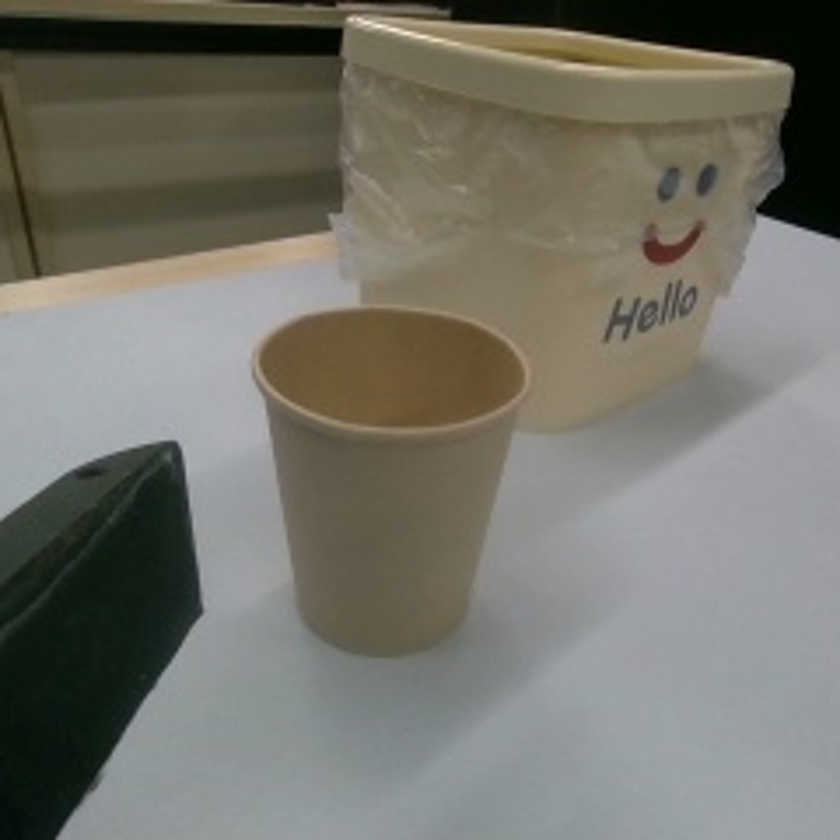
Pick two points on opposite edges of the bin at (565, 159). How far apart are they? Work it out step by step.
Real size ≈ 18.9 cm
Opposite edges: (342, 215), (744, 243)
Apparent size = √((744 − 342)² + (243 − 215)²) = 403 px
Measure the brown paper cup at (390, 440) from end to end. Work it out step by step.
Real size ≈ 10.1 cm
Opposite edges: (390, 309), (390, 652)
Apparent size = 652 − 309 = 343 px
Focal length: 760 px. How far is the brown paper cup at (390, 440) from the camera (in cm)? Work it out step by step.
Depth = focal length × real size ÷ apparent size = 760 × 10.1 ÷ 343 = 22.4 cm
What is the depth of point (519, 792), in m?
0.185
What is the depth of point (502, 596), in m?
0.241
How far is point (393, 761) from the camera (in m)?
0.189
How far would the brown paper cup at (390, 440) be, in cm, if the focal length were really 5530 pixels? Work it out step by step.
Depth = focal length × real size ÷ apparent size = 5530 × 10.1 ÷ 343 = 162.8 cm
